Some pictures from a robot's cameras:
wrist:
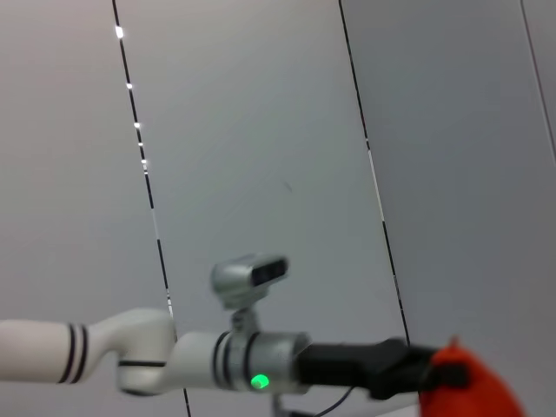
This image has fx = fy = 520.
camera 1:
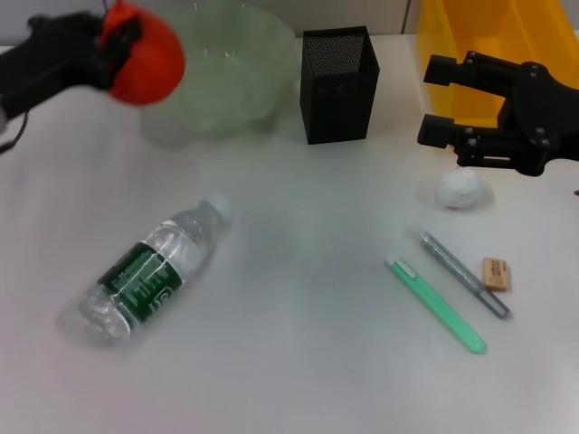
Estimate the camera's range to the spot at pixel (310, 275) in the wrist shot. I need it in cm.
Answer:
About 93.7 centimeters from the camera.
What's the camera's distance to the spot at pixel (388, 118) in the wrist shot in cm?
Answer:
Its depth is about 90.8 centimeters.
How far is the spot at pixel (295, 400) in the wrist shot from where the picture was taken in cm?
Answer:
Looks like 92.4 centimeters.
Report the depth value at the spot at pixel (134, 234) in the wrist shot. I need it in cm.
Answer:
Roughly 87.8 centimeters.
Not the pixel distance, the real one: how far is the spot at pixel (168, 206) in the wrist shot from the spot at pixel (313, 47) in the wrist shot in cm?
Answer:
The distance is about 39.6 centimeters.
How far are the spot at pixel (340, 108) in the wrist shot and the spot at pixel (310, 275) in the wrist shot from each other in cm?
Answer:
roughly 31.5 centimeters
